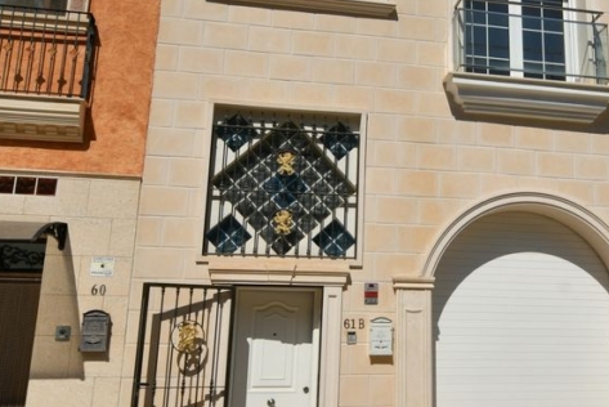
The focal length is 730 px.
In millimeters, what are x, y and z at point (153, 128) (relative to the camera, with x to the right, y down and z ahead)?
(-1670, -876, 8620)

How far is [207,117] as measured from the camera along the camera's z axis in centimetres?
866

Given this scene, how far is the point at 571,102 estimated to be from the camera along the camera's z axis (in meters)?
8.83

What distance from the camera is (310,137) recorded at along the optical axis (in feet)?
28.9

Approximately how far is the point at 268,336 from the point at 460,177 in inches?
115

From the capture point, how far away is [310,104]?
878cm

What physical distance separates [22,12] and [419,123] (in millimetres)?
4800

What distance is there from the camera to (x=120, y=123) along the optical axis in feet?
28.4

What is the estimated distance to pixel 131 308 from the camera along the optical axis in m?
8.23

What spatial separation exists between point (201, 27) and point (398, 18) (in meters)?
2.43

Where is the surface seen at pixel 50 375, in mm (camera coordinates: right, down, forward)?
(-2534, 1729, 8150)

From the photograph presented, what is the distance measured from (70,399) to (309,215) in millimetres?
3079

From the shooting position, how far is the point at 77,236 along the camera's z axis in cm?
838

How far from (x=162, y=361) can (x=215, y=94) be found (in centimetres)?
301

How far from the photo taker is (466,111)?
8906mm

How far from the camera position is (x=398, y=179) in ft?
28.5

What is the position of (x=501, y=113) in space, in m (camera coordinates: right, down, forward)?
(2.49, -1.13, 8.92)

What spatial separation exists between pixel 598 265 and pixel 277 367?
4198 millimetres
